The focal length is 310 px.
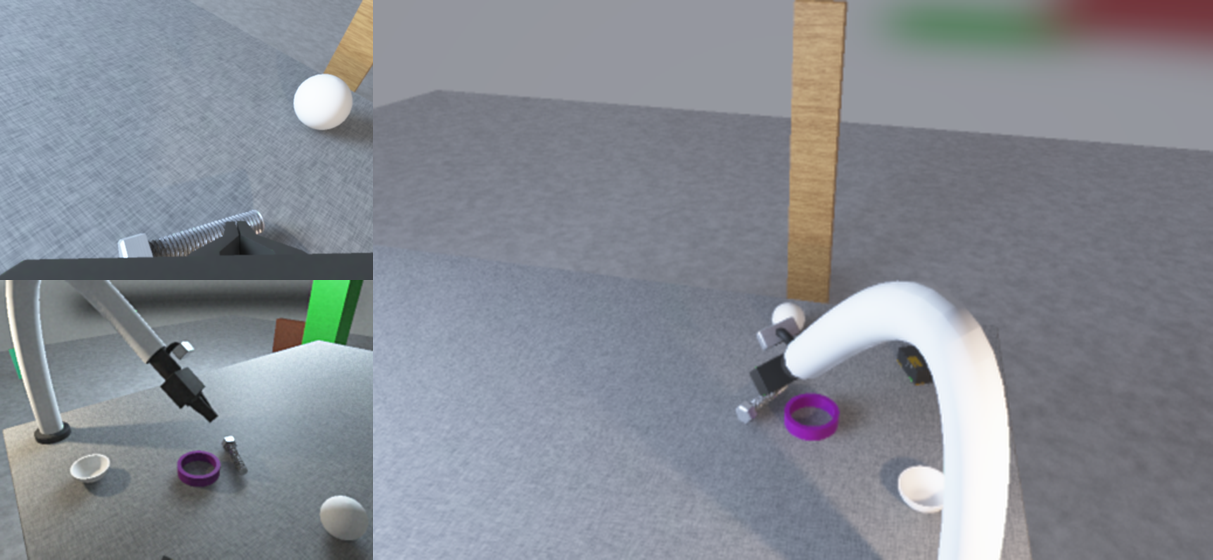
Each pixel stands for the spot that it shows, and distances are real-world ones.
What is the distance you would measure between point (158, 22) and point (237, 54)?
0.468ft

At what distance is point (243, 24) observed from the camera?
2.165 meters

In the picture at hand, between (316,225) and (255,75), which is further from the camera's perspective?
(255,75)

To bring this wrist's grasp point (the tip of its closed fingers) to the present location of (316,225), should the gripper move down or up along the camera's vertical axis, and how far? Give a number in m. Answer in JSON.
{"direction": "down", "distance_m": 0.032}

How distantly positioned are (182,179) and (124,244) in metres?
0.098

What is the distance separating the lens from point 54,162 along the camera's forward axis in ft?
0.928

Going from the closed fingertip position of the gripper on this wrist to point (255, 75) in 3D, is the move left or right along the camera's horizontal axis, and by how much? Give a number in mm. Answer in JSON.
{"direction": "right", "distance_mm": 79}

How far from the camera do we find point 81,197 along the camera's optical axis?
26.2cm

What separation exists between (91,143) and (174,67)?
173 mm

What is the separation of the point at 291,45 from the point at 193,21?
173.3 cm

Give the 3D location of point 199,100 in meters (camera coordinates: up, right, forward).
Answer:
(0.049, 0.016, 0.381)

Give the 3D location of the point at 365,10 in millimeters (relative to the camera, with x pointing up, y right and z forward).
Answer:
(537, 742, 1226)

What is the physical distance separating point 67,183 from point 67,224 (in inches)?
1.52

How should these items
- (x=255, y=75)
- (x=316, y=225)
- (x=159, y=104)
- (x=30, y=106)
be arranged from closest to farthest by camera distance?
(x=316, y=225) < (x=30, y=106) < (x=159, y=104) < (x=255, y=75)

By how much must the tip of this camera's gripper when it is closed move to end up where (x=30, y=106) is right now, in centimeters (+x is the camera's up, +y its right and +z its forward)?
(8.2, -18.1, 19.4)

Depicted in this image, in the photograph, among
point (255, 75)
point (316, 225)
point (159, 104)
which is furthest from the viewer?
point (255, 75)

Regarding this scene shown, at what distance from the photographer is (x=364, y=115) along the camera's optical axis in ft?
1.375

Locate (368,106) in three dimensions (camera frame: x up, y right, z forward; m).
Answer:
(0.050, 0.271, 0.439)

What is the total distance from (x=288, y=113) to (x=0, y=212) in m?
0.323

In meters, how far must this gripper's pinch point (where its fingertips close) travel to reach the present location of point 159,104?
0.251

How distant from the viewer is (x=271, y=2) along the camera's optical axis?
2.595 m

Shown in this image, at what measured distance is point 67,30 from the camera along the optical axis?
445 mm

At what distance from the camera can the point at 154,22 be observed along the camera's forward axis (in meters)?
0.509

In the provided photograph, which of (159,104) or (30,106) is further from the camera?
(159,104)

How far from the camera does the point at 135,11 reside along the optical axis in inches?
20.77

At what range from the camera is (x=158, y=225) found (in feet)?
0.831
